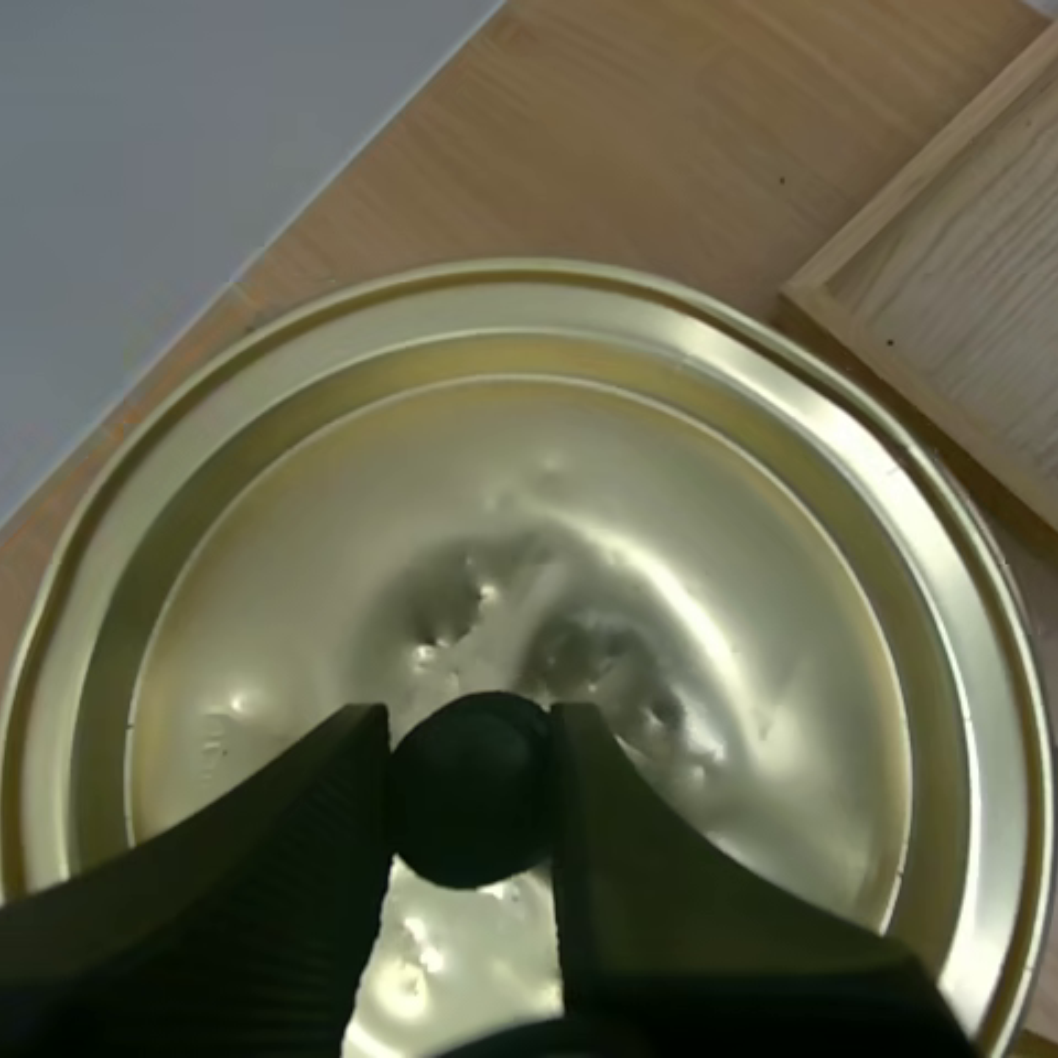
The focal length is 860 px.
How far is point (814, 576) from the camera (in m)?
0.14
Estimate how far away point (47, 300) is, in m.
0.31
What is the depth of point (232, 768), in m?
0.15
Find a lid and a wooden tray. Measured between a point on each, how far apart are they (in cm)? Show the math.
Lid: pixel (538, 479), depth ≈ 14.5 cm
Wooden tray: pixel (1039, 287), depth ≈ 24.0 cm
Difference in the image plane ≈ 15.1 cm
Depth difference = 24.0 - 14.5 = 9.5 cm
Distance = √(difference in the image plane² + depth difference²) = √(15.1² + 9.5²) = 17.8 cm
